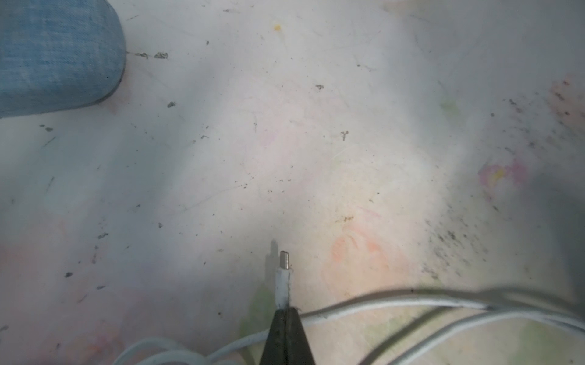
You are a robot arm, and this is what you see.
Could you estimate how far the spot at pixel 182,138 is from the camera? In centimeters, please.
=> About 11.7 centimeters
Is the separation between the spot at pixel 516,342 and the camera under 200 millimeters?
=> Yep
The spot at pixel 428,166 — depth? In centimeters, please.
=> About 11.4 centimeters
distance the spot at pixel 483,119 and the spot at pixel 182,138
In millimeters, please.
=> About 173 millimeters
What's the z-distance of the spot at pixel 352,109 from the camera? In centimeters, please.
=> About 11.8 centimeters
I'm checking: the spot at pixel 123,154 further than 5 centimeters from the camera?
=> Yep
